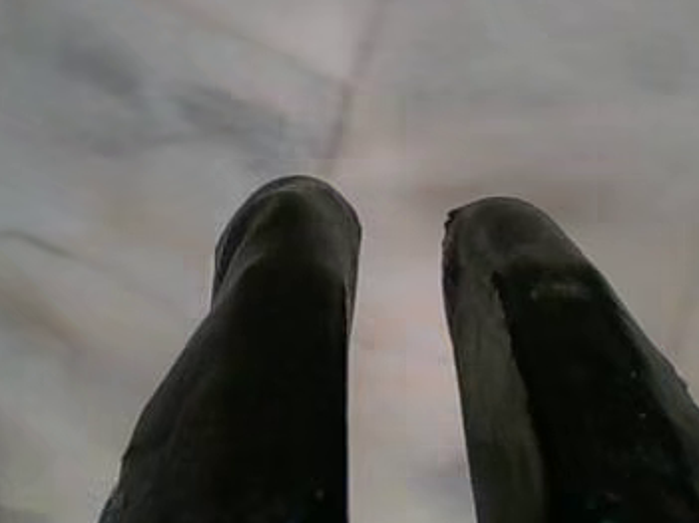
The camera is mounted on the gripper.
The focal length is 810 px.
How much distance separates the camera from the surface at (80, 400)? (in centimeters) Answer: about 66 cm
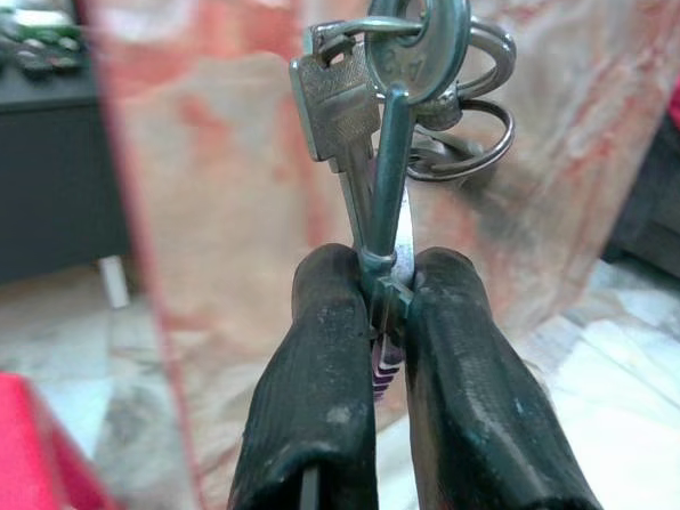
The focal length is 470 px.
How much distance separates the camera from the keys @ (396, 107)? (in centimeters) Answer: about 8 cm
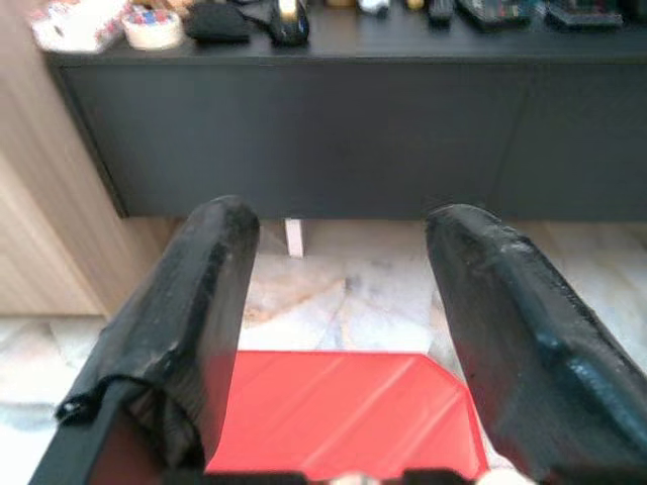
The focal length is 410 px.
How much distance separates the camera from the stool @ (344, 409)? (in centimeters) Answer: about 36 cm
